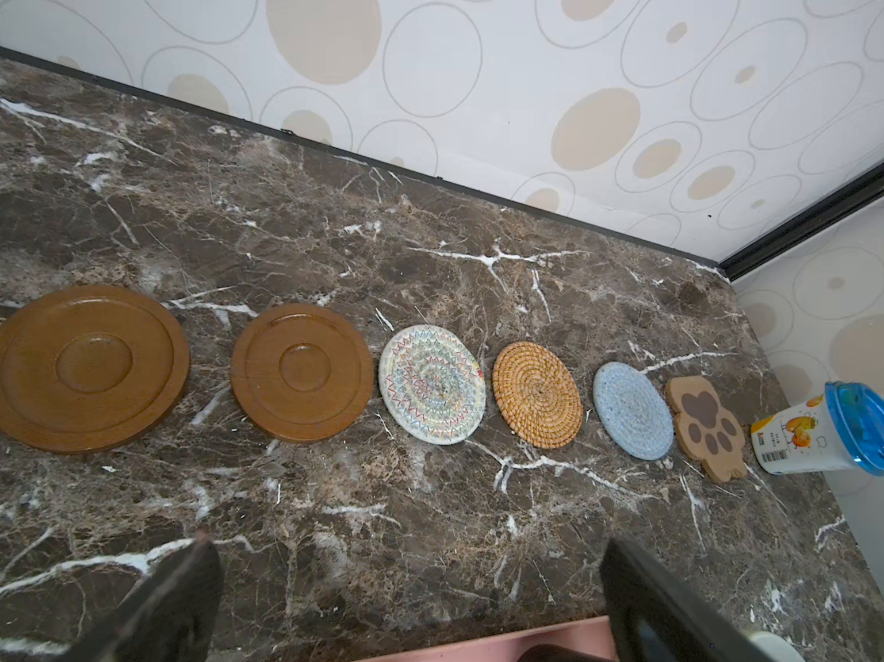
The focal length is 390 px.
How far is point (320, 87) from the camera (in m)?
0.413
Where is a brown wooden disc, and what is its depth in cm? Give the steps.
Pixel: (81, 372)
Endpoints: (76, 286), (89, 451)
Apparent size = √((89 - 76)² + (451 - 286)²) = 166 px
True size ≈ 10.9 cm
Depth = focal length × true size / apparent size = 390 × 10.9 / 166 = 25.6 cm
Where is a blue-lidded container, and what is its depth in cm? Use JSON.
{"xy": [837, 432], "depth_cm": 41.0}
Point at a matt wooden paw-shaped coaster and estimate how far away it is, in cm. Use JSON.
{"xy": [707, 427], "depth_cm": 46.5}
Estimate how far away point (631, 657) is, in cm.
8.5
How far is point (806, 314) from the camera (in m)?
0.622
